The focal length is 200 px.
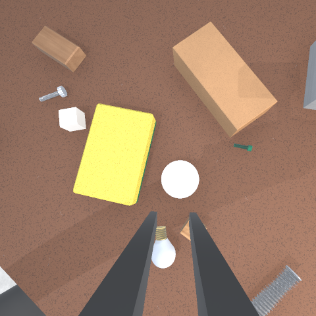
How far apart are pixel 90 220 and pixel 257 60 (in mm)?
315

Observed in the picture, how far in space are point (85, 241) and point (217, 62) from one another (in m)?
0.279

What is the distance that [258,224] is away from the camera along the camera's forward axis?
0.236 metres

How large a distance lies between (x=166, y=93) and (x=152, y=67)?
4.3 cm

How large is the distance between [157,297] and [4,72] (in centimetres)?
38.3

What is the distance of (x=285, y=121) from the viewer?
0.810ft

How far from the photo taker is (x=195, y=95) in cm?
27.0

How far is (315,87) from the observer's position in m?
0.224

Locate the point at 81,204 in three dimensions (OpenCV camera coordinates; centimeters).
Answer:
(-9.9, 6.1, 27.3)

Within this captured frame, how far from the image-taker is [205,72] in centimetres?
23.1

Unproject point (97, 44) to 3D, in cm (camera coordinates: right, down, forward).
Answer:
(-8.7, -16.8, 30.2)

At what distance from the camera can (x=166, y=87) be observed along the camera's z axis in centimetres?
27.8

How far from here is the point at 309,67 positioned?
0.809 ft

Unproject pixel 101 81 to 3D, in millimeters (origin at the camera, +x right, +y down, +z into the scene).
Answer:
(-79, -110, 293)

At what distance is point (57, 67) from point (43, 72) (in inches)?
0.82

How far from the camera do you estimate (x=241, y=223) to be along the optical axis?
23.9cm

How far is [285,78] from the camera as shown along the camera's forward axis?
25.4 cm
